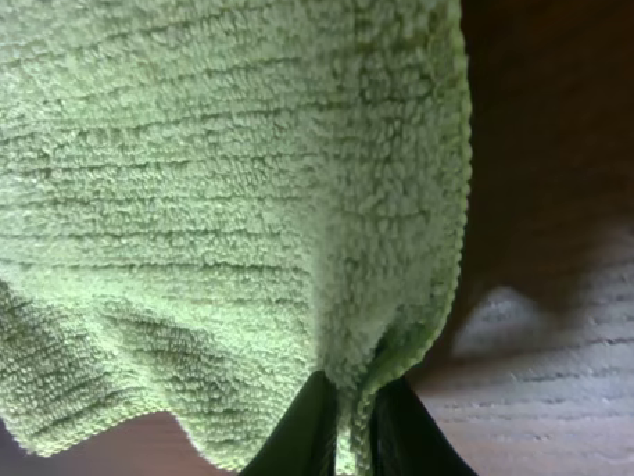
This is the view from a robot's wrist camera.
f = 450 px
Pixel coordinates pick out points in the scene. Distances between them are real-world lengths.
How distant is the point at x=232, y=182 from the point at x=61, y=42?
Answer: 4.1 cm.
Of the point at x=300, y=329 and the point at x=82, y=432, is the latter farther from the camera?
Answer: Yes.
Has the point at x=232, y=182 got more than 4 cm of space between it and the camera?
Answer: Yes.
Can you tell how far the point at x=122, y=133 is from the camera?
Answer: 9.1 cm.
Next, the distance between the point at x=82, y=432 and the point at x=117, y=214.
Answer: 9.3 cm.
